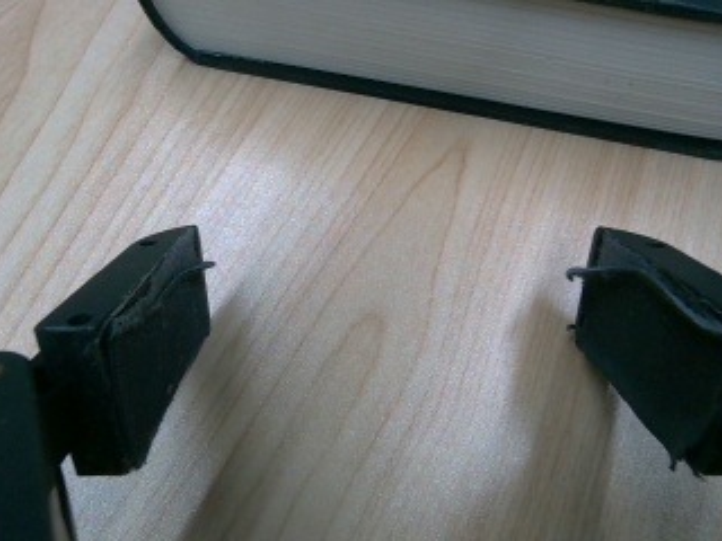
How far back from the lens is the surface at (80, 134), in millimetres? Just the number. 122
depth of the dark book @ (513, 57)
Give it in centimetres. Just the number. 10.9
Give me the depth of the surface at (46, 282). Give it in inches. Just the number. 4.2
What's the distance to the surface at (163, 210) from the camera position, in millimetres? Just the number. 113
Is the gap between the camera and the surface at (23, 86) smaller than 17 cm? yes
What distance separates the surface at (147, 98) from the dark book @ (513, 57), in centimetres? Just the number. 9.1
